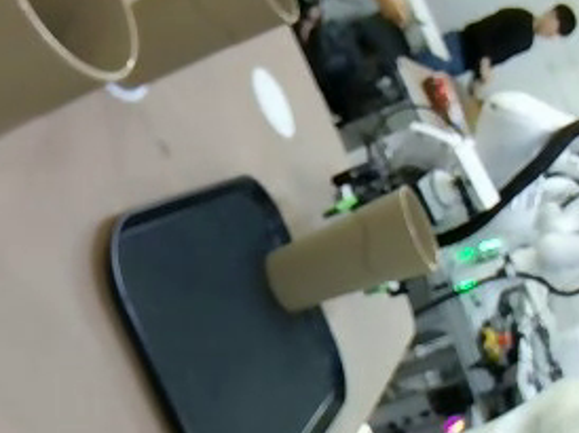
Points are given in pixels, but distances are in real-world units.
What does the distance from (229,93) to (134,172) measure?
11.05 inches

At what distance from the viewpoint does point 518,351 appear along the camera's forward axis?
2633mm

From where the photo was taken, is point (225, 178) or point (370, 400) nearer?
point (225, 178)

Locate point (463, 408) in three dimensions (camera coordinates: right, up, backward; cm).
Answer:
(64.0, -69.7, -271.4)

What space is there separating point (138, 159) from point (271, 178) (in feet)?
0.893

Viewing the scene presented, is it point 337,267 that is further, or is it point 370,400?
point 370,400

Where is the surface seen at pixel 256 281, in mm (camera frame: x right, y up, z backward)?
(-32, -63, -739)

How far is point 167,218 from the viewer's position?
24.87 inches

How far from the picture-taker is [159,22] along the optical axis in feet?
1.979

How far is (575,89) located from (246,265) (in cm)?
476.6

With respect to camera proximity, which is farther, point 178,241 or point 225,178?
point 225,178

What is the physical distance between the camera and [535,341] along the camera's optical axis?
2.795m

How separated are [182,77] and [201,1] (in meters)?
0.195

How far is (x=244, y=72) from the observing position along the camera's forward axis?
94.7cm

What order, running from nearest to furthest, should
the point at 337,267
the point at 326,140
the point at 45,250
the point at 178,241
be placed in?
the point at 45,250
the point at 178,241
the point at 337,267
the point at 326,140

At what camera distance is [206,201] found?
0.704 metres

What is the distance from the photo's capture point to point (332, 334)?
833mm

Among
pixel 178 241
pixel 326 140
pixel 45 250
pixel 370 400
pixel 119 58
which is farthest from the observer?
pixel 326 140

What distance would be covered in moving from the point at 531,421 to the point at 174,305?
63.0 centimetres

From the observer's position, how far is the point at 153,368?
0.520 m

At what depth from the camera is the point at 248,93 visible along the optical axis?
927 millimetres

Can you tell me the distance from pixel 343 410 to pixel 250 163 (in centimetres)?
28.7

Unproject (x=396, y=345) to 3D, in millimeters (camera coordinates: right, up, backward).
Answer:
(152, -182, -1079)
